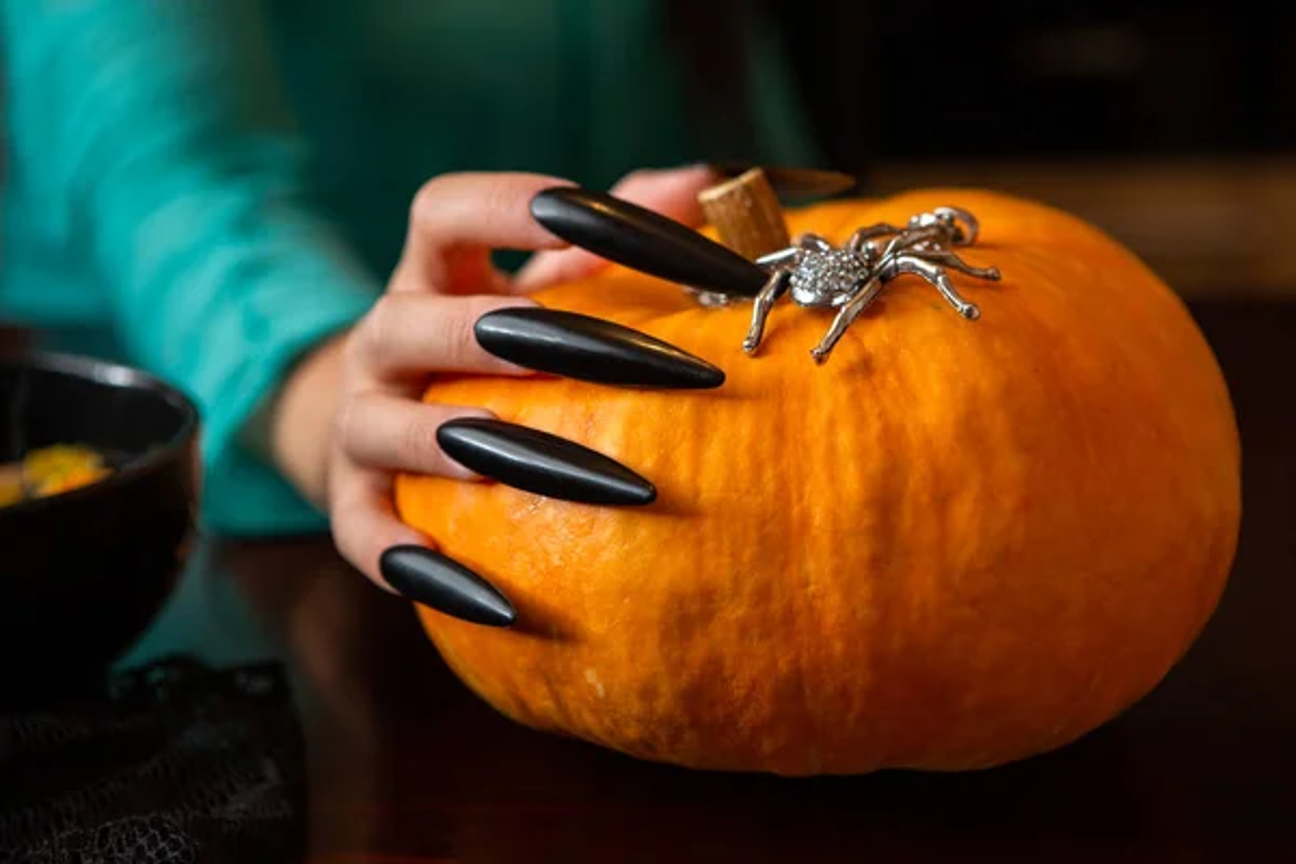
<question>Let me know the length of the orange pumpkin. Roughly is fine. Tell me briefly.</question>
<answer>I'd put the orange pumpkin at 17 centimeters.</answer>
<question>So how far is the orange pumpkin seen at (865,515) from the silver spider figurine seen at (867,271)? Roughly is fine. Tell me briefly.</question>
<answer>Around 5 centimeters, point to point.</answer>
